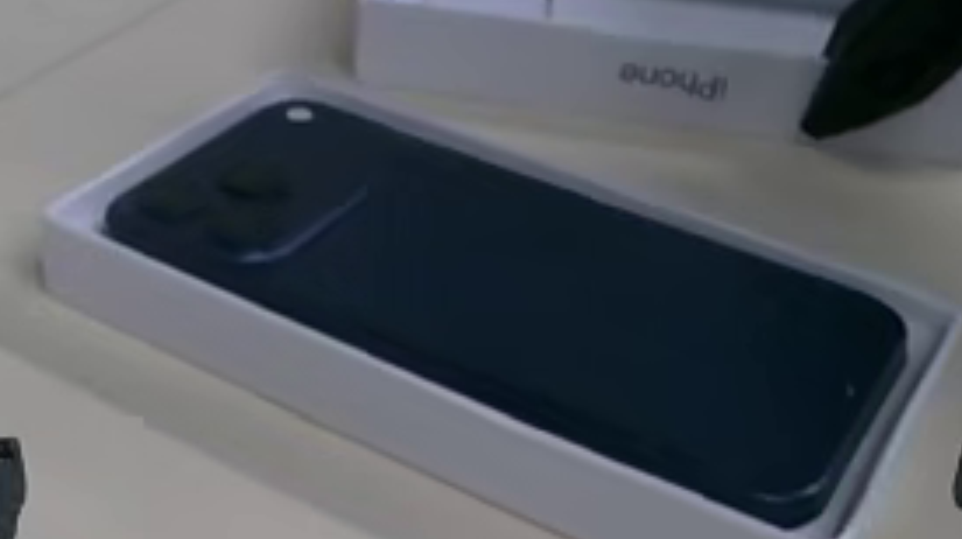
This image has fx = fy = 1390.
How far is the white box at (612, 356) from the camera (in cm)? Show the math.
Real size ≈ 17.0 cm
Edge pixels: (154, 145), (882, 480)
Size in pixels = √((882 - 154)² + (480 - 145)²) = 801 px
Distance from the camera = focal length × real size / size in pixels = 1390 × 17.0 / 801 = 29.5 cm
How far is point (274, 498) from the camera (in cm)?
25.3
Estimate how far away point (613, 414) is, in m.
0.247
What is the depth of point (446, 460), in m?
0.257
